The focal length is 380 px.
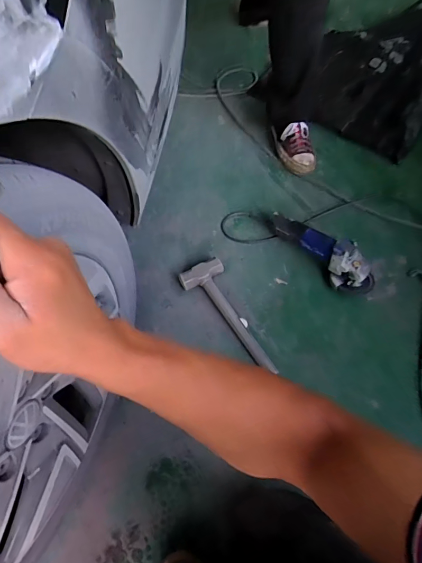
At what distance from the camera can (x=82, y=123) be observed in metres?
0.392

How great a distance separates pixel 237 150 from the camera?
3.756 ft

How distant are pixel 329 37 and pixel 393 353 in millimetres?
1069

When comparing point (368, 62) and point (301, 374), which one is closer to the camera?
point (301, 374)

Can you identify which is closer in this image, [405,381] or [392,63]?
[405,381]

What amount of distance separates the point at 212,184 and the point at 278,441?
0.918 m

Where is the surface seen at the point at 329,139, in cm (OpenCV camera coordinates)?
(35.8, -42.7, 114.7)

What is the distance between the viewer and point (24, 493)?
562 millimetres

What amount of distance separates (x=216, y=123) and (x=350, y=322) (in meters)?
0.707

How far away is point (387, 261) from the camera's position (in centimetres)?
95.0

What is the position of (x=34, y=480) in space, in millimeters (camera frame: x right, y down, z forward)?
(-267, 301, 575)

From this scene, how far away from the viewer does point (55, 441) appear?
1.920 feet

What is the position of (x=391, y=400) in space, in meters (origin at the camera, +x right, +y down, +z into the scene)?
(0.380, 0.251, 0.800)

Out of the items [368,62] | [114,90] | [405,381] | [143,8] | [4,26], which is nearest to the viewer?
[4,26]

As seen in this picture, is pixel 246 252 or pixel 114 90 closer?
pixel 114 90

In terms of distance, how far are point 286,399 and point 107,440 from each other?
1.854 ft

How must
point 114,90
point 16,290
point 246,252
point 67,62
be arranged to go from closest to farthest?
1. point 16,290
2. point 67,62
3. point 114,90
4. point 246,252

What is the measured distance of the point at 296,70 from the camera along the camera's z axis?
995 millimetres

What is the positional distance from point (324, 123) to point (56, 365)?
4.000 ft

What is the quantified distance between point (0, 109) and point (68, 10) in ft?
0.400

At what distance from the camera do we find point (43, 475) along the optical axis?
0.587 metres

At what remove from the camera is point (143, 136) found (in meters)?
0.584

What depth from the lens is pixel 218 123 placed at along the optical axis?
1.156m
